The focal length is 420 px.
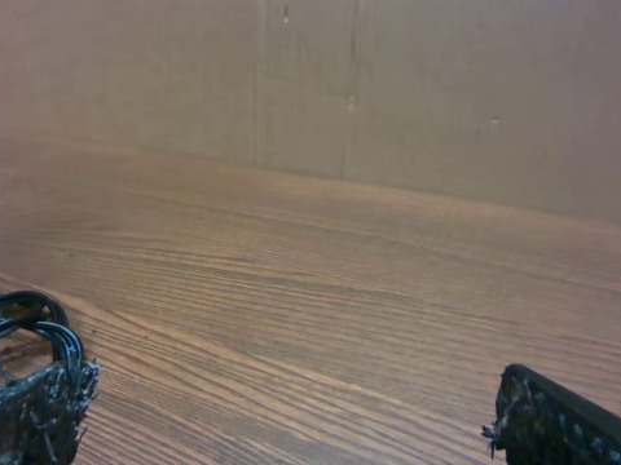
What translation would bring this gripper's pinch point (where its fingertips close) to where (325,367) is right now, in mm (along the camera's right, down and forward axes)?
(15, 69, 228)

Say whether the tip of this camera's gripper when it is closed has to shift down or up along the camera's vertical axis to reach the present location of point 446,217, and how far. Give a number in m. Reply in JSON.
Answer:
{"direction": "up", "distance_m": 0.054}

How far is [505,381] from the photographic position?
95 mm

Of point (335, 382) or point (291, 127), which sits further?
point (291, 127)

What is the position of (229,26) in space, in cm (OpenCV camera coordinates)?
(-11.9, -30.3, 60.8)

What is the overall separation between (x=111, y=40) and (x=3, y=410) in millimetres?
765

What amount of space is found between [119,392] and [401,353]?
0.21m

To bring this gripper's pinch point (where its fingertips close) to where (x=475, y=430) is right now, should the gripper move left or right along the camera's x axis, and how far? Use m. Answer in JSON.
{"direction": "right", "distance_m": 0.112}

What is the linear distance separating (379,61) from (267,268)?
0.32 m

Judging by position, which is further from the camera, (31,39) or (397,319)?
(31,39)

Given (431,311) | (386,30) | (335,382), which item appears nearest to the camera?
(335,382)

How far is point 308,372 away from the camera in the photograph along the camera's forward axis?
0.32m

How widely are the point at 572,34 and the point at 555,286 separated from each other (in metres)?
0.29

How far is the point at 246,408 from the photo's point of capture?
0.944 feet

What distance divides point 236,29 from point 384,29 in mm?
218

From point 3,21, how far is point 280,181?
0.62 meters

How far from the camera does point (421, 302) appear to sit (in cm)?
39.4

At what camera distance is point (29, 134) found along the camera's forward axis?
0.81 metres

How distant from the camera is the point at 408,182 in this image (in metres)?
0.62

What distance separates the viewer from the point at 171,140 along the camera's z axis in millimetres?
728

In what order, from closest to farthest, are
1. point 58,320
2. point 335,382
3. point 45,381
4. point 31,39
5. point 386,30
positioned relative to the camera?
point 45,381 → point 335,382 → point 58,320 → point 386,30 → point 31,39

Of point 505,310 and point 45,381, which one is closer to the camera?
point 45,381

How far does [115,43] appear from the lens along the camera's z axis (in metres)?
0.69

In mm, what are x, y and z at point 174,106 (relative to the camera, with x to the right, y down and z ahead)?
(-230, -213, 698)

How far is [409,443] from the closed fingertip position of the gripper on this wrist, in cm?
21.4

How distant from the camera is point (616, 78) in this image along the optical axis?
48.5cm

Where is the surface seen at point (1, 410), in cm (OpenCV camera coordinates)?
(-5.0, 2.9, 6.6)
